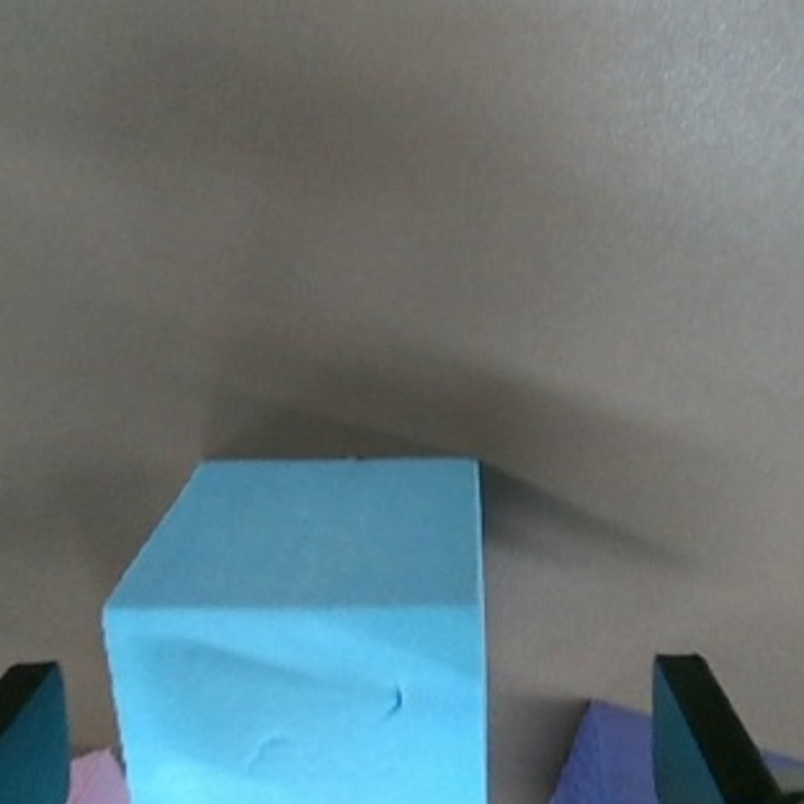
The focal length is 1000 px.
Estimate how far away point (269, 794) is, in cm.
16.7
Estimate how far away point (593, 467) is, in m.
0.208
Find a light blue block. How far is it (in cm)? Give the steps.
Position in the image: (297, 617)
Opposite edges: (115, 688), (486, 683)
Apparent size = sqrt((486 - 115)**2 + (688 - 683)**2) = 371 px
Actual size ~ 6.1 cm
Depth = focal length * actual size / apparent size = 1000 * 6.1 / 371 = 16.4 cm
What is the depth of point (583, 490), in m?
0.210
